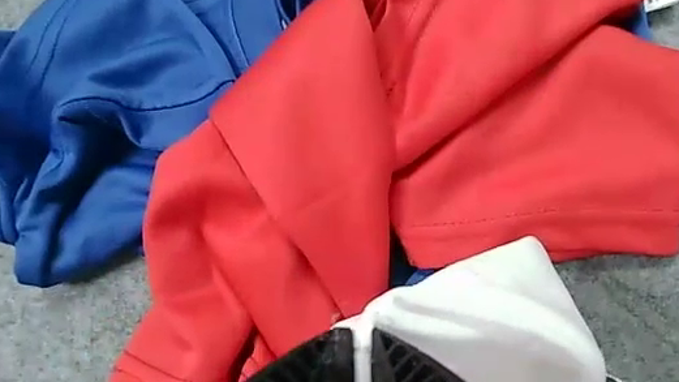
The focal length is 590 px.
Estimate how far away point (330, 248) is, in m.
0.197
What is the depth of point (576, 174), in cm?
21.2
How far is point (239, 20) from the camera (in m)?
0.245
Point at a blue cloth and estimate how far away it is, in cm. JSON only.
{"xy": [115, 69], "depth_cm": 24.4}
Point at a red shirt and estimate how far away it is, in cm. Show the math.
Pixel: (460, 102)
Opposite edges: (143, 229), (660, 46)
Span in pixels = sqrt((660 - 143)^2 + (229 - 46)^2) = 548 px
Physical span: about 19.3 cm
Distance from the camera = focal length * physical span / span in pixels = 590 * 19.3 / 548 = 20.8 cm
